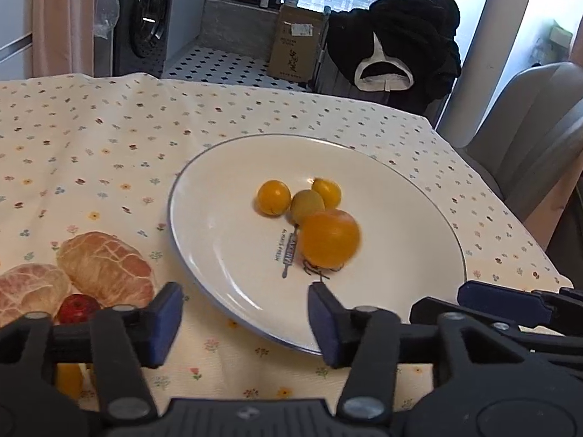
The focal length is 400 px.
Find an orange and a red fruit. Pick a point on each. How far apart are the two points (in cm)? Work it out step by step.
Orange: pixel (330, 235), depth ≈ 25.2 cm
Red fruit: pixel (78, 306), depth ≈ 19.8 cm
Gap across the image ≈ 14.8 cm
Depth gap = 25.2 − 19.8 = 5.4 cm
Straight-line distance = √(gap across the image² + depth gap²) = √(14.8² + 5.4²) = 15.8 cm
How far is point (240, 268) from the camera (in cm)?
25.8
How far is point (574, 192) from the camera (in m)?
1.015
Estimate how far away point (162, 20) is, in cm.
188.3
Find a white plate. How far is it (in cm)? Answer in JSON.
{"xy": [231, 248], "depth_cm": 26.9}
